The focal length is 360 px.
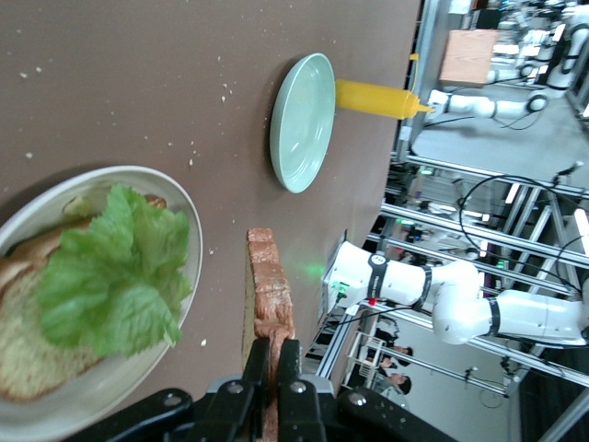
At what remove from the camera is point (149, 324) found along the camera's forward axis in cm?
24.4

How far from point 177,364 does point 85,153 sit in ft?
0.896

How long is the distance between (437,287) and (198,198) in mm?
838

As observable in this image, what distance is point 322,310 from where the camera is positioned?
1100 mm

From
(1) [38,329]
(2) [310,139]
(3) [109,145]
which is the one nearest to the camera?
(1) [38,329]

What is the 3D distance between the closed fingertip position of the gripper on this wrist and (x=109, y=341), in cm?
13.4

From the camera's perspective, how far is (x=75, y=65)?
0.223m

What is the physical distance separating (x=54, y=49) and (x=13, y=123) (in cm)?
5.1

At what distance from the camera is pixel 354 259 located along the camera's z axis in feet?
3.366

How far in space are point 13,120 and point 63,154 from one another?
0.112 feet

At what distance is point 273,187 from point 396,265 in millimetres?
602

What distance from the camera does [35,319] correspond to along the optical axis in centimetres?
21.8

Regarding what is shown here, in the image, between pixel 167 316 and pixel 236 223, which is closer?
pixel 167 316

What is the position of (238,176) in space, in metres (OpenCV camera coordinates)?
(-0.072, -0.060, 0.437)

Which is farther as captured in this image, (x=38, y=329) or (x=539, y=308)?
(x=539, y=308)

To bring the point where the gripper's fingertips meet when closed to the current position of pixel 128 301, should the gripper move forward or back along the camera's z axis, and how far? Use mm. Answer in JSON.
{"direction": "forward", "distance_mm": 72}

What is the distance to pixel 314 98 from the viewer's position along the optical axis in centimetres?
56.1

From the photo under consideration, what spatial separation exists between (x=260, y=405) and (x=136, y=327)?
14.6cm

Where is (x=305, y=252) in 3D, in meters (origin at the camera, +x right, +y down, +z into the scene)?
(0.016, 0.060, 0.772)

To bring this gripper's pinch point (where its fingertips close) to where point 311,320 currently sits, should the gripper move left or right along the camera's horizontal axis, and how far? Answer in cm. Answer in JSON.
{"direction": "right", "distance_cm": 4.9}

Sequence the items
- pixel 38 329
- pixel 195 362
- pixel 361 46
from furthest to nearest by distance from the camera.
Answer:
1. pixel 361 46
2. pixel 195 362
3. pixel 38 329

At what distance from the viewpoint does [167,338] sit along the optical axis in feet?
0.856

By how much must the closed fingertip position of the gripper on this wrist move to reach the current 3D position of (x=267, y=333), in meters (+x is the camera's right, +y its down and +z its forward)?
(-0.004, -0.012, 0.001)

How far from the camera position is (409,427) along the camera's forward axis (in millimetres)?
95

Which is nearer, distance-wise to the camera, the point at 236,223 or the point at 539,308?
the point at 236,223

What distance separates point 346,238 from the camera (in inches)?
44.55

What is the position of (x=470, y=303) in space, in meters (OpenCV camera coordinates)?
(0.471, 0.213, 0.963)
